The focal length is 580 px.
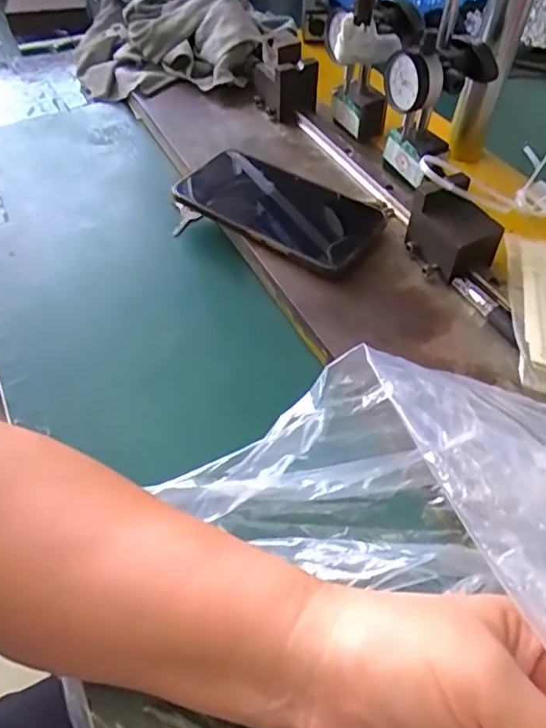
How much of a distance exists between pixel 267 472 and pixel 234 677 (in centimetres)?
10.5

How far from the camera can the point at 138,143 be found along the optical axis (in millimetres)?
564

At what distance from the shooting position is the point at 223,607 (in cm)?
22.6

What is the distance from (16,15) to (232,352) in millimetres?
631

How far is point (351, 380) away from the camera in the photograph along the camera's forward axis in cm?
28.1

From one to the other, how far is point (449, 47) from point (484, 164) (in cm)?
13.4

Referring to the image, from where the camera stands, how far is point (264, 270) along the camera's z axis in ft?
1.381

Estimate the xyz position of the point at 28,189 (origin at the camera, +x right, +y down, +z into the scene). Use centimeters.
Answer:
(-22.0, -15.7, 51.2)

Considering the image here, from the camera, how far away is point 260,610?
0.226m

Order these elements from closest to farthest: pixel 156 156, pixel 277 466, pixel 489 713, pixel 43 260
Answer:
1. pixel 489 713
2. pixel 277 466
3. pixel 43 260
4. pixel 156 156

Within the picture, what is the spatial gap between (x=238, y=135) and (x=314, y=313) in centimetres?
22.5

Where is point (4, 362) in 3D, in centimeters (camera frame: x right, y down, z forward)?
(-17.6, -0.2, 38.2)

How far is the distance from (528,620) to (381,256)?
268 millimetres

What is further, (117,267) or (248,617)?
(117,267)

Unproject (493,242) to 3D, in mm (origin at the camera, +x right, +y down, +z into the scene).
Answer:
(151, -84, 391)

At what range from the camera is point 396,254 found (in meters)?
0.429

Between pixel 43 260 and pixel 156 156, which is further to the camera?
pixel 156 156

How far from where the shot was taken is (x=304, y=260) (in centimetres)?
41.1

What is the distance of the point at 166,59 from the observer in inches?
22.70

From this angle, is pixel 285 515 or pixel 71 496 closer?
pixel 71 496

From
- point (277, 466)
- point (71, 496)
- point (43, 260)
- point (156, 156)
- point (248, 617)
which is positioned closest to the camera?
point (248, 617)

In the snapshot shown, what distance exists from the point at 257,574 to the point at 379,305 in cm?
21.1

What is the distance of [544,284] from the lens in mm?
382
